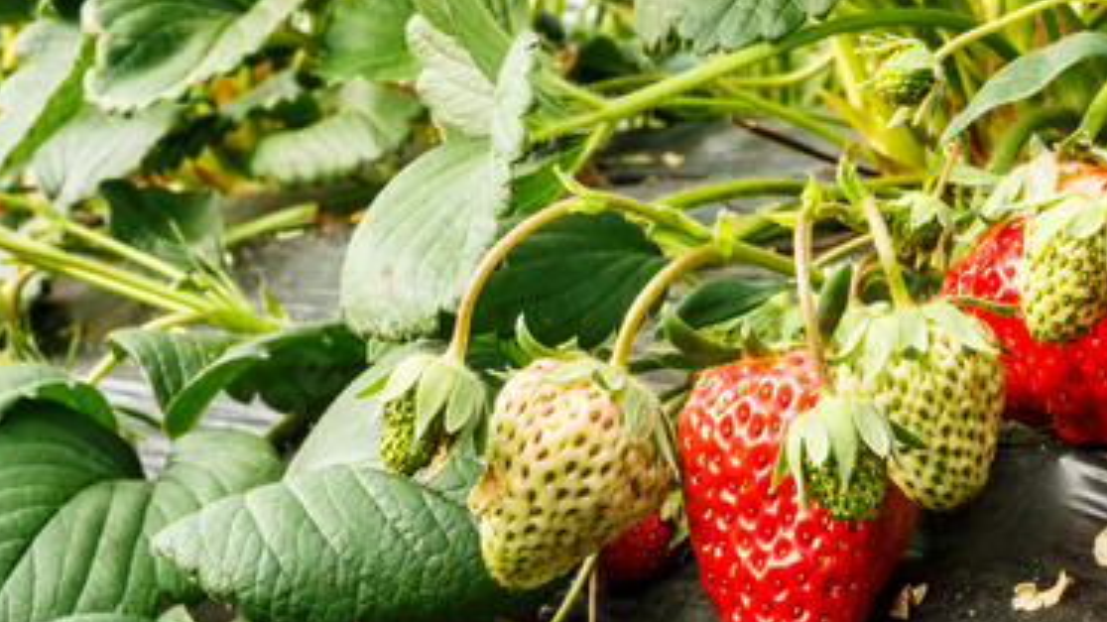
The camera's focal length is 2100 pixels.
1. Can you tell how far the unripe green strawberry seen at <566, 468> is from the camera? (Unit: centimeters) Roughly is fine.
It's about 26 cm away.
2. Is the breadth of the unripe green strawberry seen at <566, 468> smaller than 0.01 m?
no
